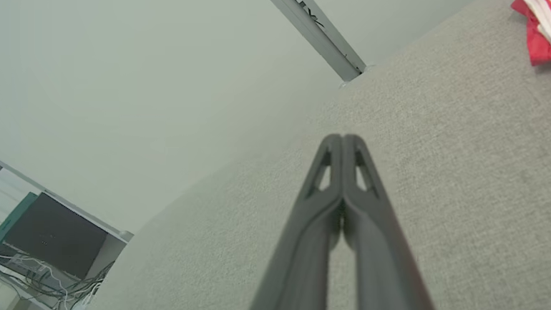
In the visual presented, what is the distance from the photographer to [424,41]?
1.304 feet

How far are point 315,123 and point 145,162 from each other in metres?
0.785

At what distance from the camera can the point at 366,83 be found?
0.429m

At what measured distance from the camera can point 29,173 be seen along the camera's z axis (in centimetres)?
121.9

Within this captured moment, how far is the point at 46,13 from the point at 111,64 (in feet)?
0.517

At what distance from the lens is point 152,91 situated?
92.7 cm

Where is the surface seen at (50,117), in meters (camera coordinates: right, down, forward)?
(-0.586, -0.104, 1.049)

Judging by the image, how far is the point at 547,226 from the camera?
161 mm

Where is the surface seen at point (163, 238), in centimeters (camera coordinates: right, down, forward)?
(-16.1, 12.2, 57.6)

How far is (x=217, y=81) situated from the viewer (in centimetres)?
87.0

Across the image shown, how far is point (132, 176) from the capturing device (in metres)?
1.163

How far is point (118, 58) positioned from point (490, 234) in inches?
34.90

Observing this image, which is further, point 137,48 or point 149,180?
point 149,180

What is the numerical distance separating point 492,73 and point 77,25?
0.867 meters

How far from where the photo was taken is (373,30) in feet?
2.303

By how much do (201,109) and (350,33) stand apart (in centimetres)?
42.7

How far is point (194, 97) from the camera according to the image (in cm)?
91.4

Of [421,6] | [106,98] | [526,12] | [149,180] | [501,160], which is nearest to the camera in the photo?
[501,160]

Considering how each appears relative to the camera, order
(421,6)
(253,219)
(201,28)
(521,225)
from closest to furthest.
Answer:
(521,225) → (253,219) → (421,6) → (201,28)

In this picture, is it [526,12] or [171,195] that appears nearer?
[526,12]

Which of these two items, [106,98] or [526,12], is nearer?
[526,12]

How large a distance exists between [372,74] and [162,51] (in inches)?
22.22

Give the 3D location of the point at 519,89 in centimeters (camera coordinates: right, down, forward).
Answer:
(17.4, -4.6, 22.2)
